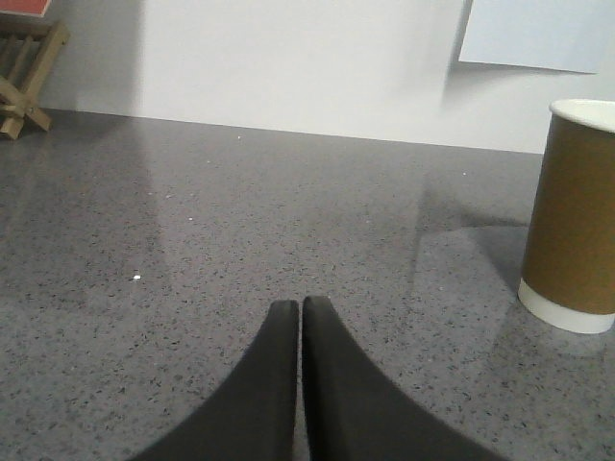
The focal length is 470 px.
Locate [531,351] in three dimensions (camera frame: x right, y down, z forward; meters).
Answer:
(0.135, 0.080, 0.268)

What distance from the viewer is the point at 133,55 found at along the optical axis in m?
0.648

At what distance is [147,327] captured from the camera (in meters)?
0.263

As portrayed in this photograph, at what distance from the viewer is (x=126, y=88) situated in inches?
26.28

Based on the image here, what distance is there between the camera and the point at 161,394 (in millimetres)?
221

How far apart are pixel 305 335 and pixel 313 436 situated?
0.019 m

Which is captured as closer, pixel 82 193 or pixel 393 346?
pixel 393 346

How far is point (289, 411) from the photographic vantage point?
0.071 meters

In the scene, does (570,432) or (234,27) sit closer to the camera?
(570,432)

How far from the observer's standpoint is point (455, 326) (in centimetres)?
28.4

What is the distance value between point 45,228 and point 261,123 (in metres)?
0.369

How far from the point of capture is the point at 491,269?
0.350 meters

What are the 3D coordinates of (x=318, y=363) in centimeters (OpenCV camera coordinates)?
(0.4, 2.8, 8.6)

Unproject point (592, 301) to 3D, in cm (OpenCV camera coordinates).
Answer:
(17.7, 5.4, 28.1)

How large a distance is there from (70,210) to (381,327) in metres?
0.267

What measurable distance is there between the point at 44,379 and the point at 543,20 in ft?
2.012

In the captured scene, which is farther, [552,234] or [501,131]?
[501,131]

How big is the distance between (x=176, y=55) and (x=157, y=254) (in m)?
0.398

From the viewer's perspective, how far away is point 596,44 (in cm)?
58.5

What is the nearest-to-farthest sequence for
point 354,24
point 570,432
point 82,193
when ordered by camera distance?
point 570,432, point 82,193, point 354,24

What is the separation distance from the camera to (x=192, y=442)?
0.062 m

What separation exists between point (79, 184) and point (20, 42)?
0.314 meters

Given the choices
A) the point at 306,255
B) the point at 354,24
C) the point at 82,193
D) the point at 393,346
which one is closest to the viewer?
the point at 393,346
